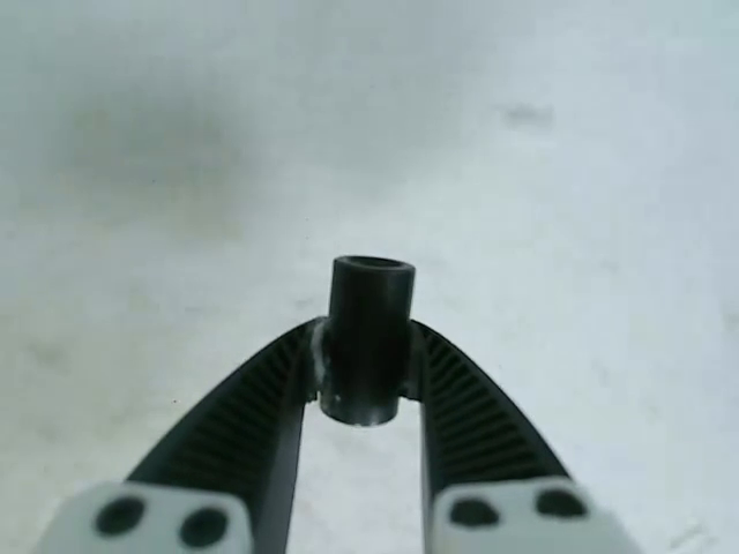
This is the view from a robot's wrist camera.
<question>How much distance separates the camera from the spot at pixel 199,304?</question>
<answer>Its depth is about 17.3 centimetres.</answer>
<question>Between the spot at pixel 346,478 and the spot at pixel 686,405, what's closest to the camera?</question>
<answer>The spot at pixel 346,478, it seems.</answer>
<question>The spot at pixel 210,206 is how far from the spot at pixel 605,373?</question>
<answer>Around 17.2 centimetres.</answer>
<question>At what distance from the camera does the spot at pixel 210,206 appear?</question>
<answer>I'd say 16.7 centimetres.</answer>
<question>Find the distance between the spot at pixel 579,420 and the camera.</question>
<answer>Roughly 22.4 centimetres from the viewpoint.</answer>
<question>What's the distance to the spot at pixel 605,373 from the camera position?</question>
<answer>The spot at pixel 605,373 sits about 22.2 centimetres away.</answer>
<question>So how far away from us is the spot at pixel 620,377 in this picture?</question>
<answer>Depth: 22.5 centimetres.</answer>
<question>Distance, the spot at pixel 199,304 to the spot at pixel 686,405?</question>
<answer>Estimated: 21.5 centimetres.</answer>
